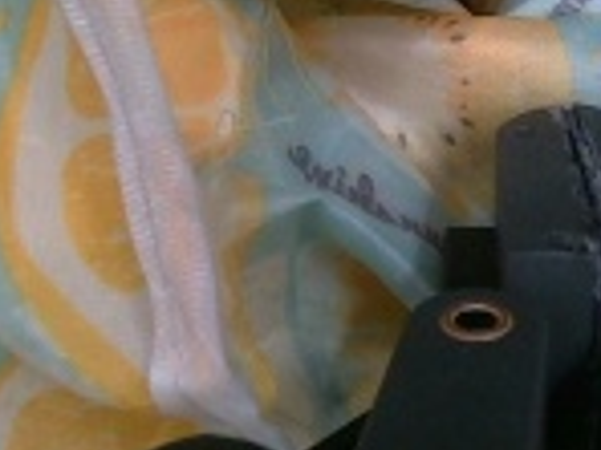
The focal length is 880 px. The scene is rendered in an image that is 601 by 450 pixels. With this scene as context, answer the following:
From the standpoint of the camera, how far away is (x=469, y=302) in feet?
0.234

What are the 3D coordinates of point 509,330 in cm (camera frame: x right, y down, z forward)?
(1.6, 0.8, 6.8)

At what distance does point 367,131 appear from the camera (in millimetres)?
107

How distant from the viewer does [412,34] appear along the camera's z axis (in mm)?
103

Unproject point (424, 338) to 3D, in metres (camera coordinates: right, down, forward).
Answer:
(0.010, 0.009, 0.068)

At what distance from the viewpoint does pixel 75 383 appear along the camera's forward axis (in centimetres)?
9.3

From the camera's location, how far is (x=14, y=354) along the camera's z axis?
96 mm

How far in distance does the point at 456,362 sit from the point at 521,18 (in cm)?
5.0

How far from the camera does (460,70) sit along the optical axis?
101 millimetres

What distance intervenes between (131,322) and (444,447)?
43 millimetres

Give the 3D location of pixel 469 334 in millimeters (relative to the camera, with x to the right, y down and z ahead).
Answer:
(13, 8, 68)

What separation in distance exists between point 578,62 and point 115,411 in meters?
0.060

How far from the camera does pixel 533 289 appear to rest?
0.243ft

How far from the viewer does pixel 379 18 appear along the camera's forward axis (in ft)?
0.341

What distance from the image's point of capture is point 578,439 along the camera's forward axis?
0.079m
